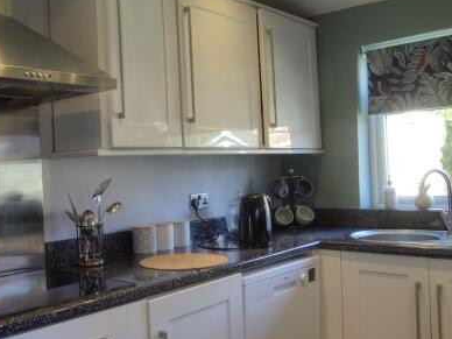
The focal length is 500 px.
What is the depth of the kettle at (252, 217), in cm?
242.5
